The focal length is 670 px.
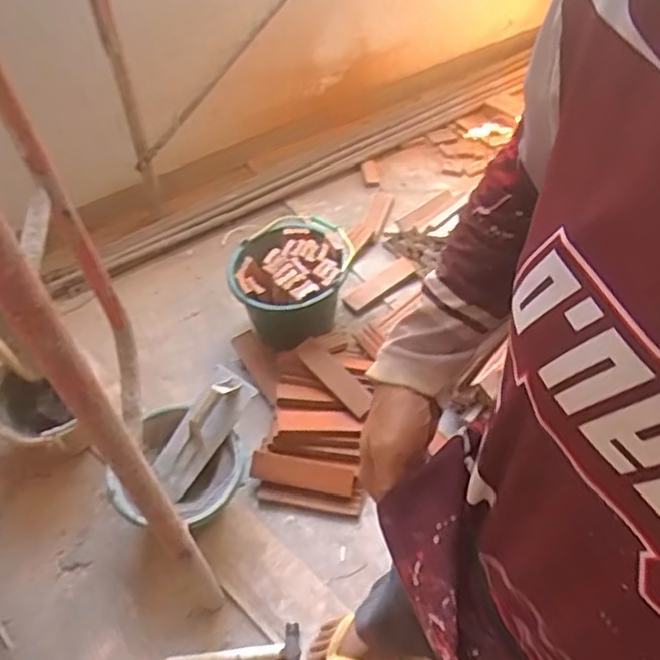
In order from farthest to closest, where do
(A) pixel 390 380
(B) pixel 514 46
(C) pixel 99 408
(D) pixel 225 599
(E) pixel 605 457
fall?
(B) pixel 514 46
(D) pixel 225 599
(C) pixel 99 408
(A) pixel 390 380
(E) pixel 605 457

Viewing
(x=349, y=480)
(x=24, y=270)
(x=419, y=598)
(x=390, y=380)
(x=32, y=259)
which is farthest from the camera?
(x=349, y=480)

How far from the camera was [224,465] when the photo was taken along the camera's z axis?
1.364 metres

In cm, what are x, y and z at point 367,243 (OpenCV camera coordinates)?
(11.1, -25.5, 196.6)

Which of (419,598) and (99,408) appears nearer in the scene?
(419,598)

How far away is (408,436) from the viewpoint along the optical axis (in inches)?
19.08

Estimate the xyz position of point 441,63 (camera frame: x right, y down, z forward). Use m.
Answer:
(0.403, -0.960, 2.411)

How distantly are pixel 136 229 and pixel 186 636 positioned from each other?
118.4cm

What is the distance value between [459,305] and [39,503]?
1246 mm

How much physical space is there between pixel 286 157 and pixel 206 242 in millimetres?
429

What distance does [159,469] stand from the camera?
54.84 inches

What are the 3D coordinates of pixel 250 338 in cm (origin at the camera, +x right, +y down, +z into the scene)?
(-20.1, 2.1, 168.1)

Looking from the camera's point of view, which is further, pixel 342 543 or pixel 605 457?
pixel 342 543

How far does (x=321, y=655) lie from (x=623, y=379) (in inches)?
46.29

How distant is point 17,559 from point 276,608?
55.1 cm

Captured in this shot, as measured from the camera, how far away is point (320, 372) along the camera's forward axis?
160.1cm

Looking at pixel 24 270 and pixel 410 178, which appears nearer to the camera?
pixel 24 270

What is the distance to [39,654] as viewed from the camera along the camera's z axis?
1.293m

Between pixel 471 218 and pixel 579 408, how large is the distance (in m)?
0.275

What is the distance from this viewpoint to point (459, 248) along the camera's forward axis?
512 millimetres

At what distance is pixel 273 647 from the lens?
1.270 metres

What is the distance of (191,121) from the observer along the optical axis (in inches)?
72.36

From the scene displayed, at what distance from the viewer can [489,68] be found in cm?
245.4
